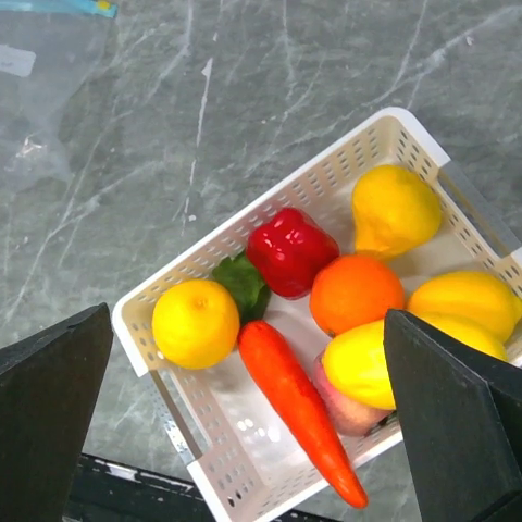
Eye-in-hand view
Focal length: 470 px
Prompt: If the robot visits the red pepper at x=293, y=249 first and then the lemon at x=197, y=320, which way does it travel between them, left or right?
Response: left

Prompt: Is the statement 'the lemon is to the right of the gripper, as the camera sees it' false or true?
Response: false

